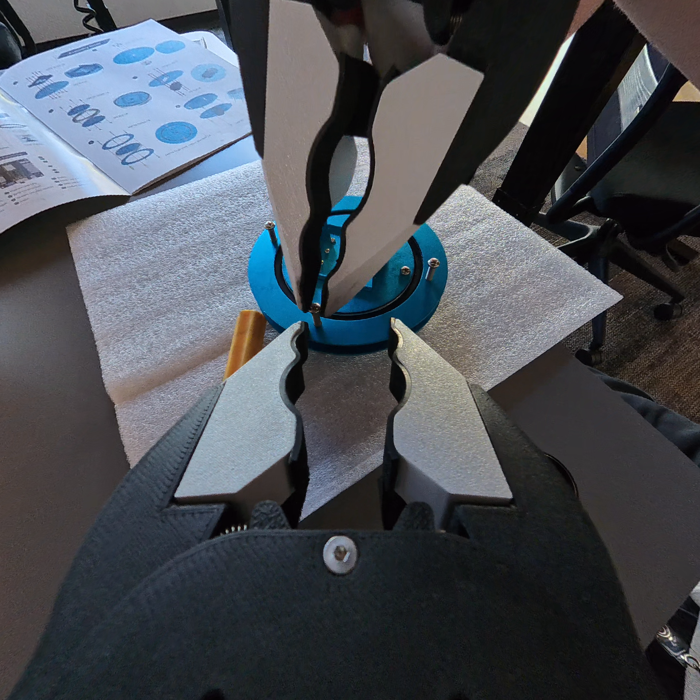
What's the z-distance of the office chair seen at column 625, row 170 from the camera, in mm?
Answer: Approx. 699 mm.
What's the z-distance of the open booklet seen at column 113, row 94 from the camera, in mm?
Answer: Approx. 320 mm.
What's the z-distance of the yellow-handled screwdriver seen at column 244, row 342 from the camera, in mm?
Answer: Approx. 163 mm.
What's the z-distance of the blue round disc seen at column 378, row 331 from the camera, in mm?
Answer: Approx. 155 mm.
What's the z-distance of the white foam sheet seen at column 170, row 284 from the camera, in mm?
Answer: Approx. 203 mm.
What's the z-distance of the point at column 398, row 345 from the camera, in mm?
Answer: Approx. 114 mm.
